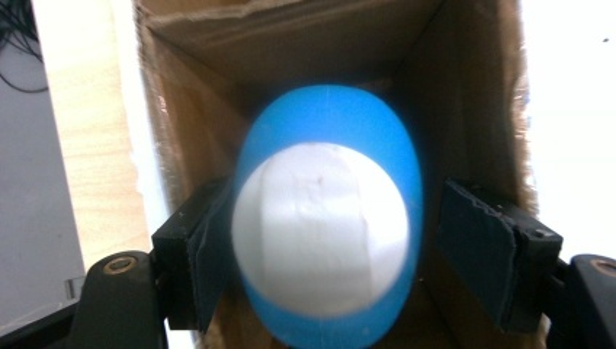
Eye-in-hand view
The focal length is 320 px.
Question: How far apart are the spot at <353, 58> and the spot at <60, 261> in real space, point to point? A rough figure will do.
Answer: A straight line from the spot at <353, 58> to the spot at <60, 261> would be 1288 millimeters long.

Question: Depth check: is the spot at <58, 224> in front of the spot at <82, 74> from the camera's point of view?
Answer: nope

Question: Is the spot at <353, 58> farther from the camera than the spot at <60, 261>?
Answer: nope

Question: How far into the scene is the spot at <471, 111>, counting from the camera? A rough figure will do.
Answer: The spot at <471, 111> appears at a camera distance of 100 millimeters.

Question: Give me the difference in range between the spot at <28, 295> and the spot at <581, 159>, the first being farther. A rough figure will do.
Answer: The spot at <28, 295> sits deeper in the scene than the spot at <581, 159>, by 843 millimeters.

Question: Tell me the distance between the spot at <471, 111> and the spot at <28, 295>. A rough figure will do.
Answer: In the real scene, the spot at <471, 111> and the spot at <28, 295> are separated by 1469 millimeters, point to point.

